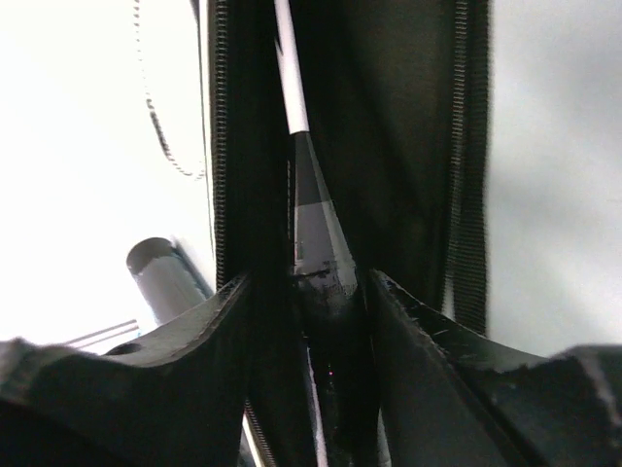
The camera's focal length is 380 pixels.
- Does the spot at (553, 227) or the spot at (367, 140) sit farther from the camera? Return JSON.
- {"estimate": "spot at (367, 140)"}
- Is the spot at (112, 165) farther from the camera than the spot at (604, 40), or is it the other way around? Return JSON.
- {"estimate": "spot at (112, 165)"}
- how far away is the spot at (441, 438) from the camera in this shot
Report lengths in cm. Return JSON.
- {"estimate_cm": 6.6}
